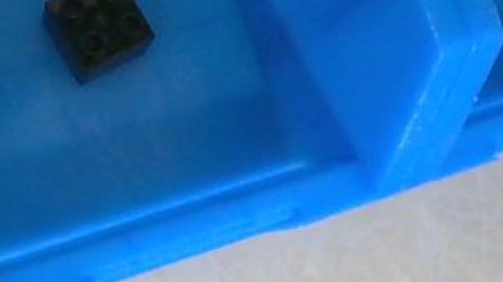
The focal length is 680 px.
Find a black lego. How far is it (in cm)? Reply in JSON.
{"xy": [100, 26], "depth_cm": 25.7}
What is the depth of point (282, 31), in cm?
25.9
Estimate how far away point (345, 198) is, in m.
0.225
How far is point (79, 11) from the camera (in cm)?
25.4
